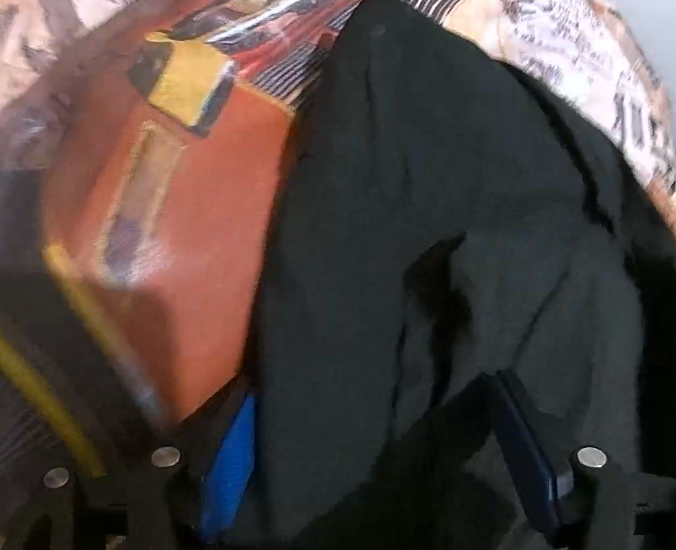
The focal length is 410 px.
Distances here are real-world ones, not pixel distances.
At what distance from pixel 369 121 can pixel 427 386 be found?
0.086 m

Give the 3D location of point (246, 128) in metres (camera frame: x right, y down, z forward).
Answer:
(-0.032, -0.049, 0.128)

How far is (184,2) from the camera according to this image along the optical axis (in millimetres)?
128

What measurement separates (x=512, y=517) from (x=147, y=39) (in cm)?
19.8

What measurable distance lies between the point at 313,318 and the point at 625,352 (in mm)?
128

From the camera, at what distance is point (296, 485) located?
3.66 inches

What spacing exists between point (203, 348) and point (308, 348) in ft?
0.094

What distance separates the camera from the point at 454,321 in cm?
11.1

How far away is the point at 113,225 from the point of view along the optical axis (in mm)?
99

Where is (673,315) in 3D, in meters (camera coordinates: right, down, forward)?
(0.147, 0.018, 0.132)

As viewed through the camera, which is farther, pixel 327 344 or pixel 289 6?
pixel 289 6

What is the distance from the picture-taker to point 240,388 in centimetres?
9.9

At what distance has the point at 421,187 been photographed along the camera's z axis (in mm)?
129

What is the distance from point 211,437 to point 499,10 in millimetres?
310

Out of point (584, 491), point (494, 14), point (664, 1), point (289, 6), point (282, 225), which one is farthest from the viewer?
point (664, 1)

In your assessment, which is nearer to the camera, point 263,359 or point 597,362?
point 263,359

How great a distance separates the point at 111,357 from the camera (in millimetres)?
91

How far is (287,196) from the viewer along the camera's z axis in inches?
4.66

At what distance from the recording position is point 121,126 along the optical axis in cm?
10.7

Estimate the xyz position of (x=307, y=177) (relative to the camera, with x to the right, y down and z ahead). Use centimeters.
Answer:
(-1.0, -2.9, 12.0)

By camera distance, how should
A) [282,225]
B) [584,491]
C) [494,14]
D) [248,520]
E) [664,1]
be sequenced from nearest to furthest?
[584,491] → [248,520] → [282,225] → [494,14] → [664,1]

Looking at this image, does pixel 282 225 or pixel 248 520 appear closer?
pixel 248 520

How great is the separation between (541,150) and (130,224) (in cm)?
15.2
